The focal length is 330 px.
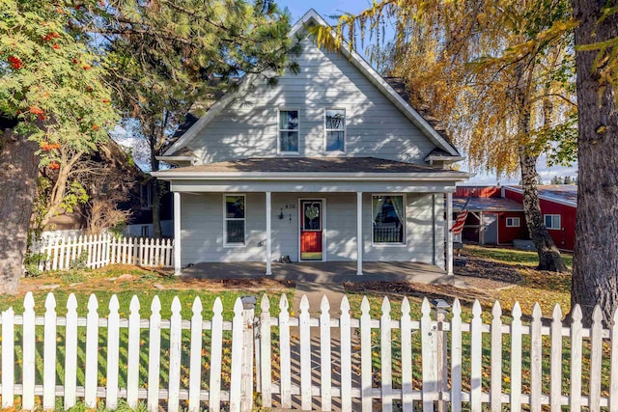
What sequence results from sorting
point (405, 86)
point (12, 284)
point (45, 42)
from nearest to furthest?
point (45, 42)
point (12, 284)
point (405, 86)

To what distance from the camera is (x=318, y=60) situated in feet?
35.4

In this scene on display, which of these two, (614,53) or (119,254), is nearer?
(614,53)

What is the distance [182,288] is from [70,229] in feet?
26.1

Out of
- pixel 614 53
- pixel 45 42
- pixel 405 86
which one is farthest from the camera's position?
pixel 405 86

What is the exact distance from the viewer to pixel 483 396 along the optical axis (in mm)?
3098

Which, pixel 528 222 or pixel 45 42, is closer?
pixel 45 42

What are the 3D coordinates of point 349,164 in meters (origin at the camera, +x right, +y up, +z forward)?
(1.20, 1.24, 9.88)

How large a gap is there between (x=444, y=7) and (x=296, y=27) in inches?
236

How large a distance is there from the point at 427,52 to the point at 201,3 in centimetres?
1045

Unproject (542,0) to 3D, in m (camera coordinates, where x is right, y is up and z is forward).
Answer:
(4.67, 4.12, 6.60)

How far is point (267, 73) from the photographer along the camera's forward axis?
10445 mm

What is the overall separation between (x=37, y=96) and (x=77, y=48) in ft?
4.22

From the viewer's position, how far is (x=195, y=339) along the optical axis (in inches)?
121

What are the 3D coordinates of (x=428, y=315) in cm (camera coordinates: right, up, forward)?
(111, -102, 306)

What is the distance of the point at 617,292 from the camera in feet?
15.1

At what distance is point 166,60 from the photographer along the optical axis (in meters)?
7.95

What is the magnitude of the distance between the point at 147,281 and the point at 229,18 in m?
6.81

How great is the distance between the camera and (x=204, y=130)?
10727 millimetres

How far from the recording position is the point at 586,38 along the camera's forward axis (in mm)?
4609

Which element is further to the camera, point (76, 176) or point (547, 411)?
point (76, 176)

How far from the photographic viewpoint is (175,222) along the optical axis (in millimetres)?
9312

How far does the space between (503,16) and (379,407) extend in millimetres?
5768
